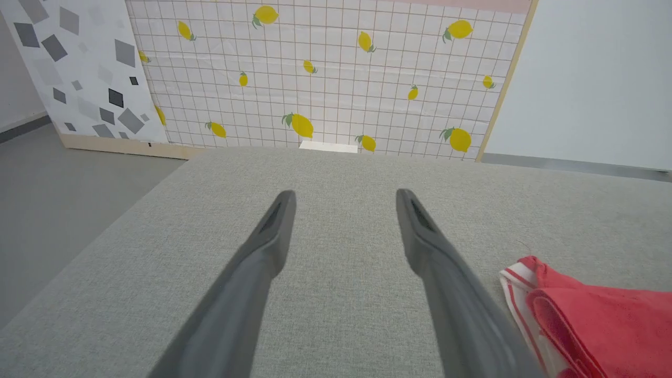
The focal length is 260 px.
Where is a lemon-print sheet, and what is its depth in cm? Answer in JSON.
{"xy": [374, 75], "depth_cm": 85.8}
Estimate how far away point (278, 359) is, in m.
0.19
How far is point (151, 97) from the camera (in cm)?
97.8
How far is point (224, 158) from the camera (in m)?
0.46
